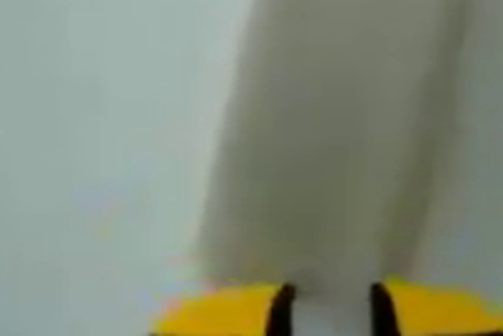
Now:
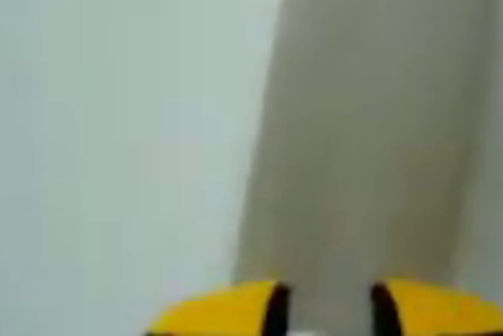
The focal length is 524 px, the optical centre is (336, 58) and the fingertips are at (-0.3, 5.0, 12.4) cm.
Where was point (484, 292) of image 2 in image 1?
[479, 289]
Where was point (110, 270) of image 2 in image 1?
[92, 257]
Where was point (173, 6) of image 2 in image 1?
out of view
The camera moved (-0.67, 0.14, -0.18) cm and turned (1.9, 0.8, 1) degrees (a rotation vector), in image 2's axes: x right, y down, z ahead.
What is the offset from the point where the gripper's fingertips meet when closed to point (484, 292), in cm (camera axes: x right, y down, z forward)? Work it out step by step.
In image 1: (479, 289)
Lens distortion: too large to triangulate
Depth by eye: about 14.5 cm
Right of the camera: about 4.6 cm
Down from the camera: about 7.2 cm
From the fingertips = (right, down, depth) - fingertips = (4.6, 7.2, 14.5) - (-0.3, 5.0, 12.4) = (4.9, 2.2, 2.1) cm
Between the fingers? no
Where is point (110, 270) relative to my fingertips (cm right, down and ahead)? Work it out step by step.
In image 1: (92, 257)
Lens distortion: too large to triangulate
Depth by eye: about 15.0 cm
Right of the camera: about -7.4 cm
Down from the camera: about 6.9 cm
From the fingertips = (right, down, depth) - fingertips = (-7.4, 6.9, 15.0) - (-0.3, 5.0, 12.4) = (-7.1, 1.9, 2.6) cm
Between the fingers? no
